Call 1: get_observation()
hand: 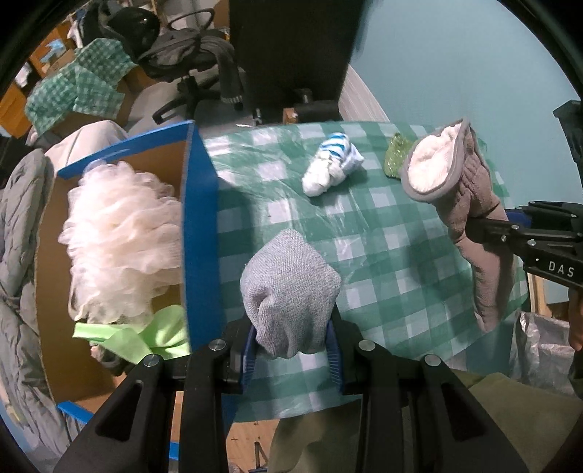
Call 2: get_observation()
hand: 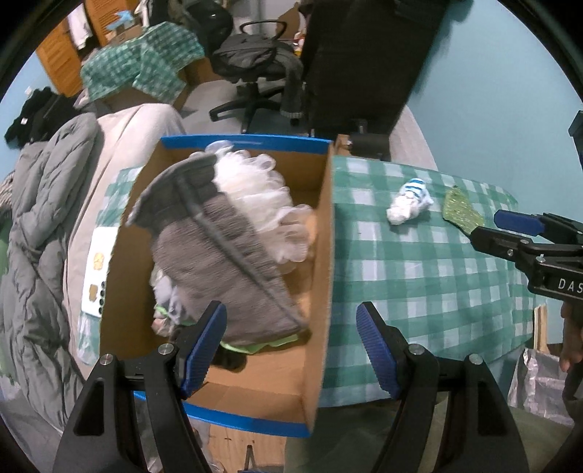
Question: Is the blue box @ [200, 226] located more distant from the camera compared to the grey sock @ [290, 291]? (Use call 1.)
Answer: yes

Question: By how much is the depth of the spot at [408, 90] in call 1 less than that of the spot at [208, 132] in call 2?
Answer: 30.2 inches

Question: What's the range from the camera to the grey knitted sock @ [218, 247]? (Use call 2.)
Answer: 6.6 inches

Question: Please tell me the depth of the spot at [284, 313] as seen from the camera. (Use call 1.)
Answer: 3.5 inches

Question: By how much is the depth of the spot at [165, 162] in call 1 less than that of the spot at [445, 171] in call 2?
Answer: 18.8 inches

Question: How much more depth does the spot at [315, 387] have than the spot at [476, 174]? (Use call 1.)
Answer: 4.4 inches

